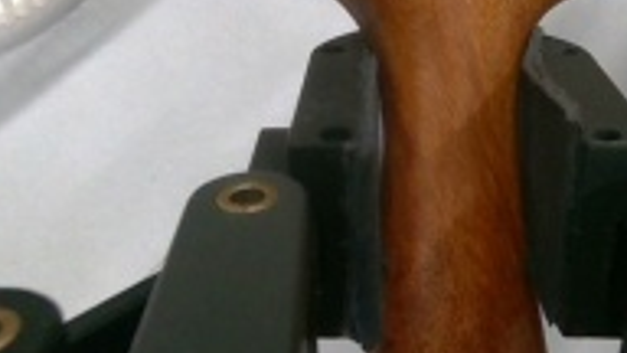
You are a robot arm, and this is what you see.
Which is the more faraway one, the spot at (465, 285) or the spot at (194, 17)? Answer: The spot at (194, 17).
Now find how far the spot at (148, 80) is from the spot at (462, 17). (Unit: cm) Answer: 17.6 centimetres.
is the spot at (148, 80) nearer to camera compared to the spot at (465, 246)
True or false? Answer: False.
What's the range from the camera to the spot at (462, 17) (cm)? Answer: 8.6 centimetres.
